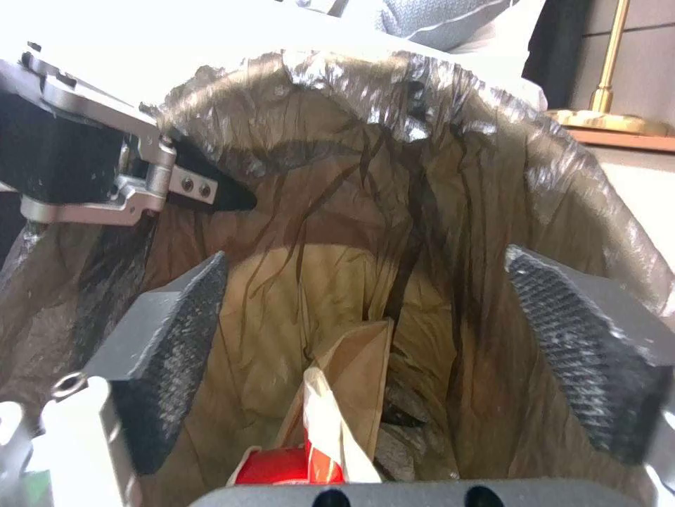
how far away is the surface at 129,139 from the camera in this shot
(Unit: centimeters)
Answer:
13.3 centimeters
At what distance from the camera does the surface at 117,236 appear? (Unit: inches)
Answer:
5.8 inches
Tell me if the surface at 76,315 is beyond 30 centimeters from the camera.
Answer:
no
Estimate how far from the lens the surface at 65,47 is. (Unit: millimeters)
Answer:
309 millimeters
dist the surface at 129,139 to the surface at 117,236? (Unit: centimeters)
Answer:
3.5 centimeters
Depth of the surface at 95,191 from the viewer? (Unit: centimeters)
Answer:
12.8 centimeters
